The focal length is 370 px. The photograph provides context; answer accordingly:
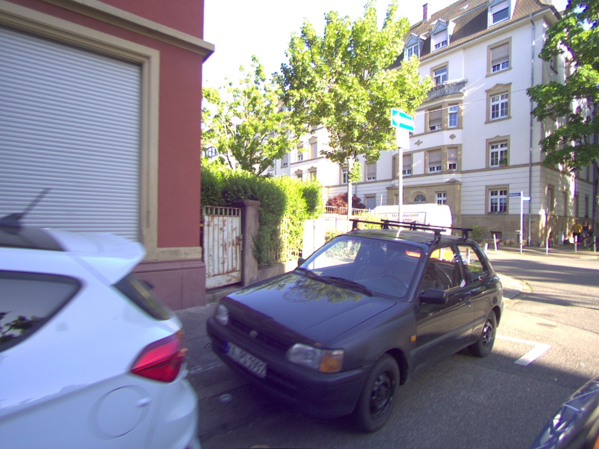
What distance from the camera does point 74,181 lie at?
470 centimetres

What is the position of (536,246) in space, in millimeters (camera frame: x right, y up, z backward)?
(14078, -1223, -23188)

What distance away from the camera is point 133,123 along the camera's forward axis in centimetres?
520

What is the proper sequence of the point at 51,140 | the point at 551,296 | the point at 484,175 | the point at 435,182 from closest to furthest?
the point at 51,140 → the point at 551,296 → the point at 484,175 → the point at 435,182

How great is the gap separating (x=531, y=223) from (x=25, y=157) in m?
26.9

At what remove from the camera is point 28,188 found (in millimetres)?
4349

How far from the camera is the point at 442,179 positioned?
2882 centimetres

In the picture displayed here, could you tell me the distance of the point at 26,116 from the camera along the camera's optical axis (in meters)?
4.31

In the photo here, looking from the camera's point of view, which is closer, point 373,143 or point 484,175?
point 373,143

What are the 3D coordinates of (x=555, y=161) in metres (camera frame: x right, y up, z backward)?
(14.29, 3.40, -21.82)

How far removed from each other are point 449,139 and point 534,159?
5.92 m

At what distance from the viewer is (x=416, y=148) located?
30.7 m

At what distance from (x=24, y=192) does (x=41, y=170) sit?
32 centimetres

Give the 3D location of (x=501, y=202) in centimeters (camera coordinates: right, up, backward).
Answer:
(1369, 142, -2622)

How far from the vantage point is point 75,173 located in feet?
15.4

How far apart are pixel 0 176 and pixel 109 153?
1.29 m

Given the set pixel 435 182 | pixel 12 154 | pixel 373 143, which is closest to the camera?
pixel 12 154

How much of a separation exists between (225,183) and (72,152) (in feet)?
9.57

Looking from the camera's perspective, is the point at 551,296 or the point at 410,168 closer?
the point at 551,296

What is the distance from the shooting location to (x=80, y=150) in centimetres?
475

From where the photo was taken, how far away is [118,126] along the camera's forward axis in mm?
5076

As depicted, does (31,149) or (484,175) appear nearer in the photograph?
(31,149)

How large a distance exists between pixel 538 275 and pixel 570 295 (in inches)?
113
